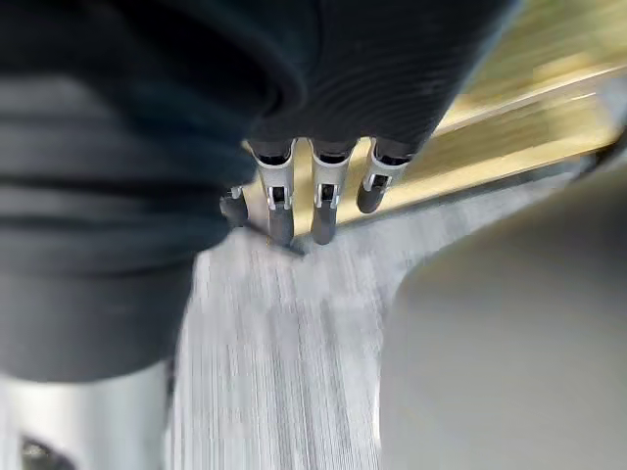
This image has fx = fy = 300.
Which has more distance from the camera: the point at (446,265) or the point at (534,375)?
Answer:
the point at (446,265)
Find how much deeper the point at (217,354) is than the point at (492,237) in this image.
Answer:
539 mm
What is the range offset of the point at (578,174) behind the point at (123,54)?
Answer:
433 mm
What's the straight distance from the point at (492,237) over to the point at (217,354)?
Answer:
667 mm
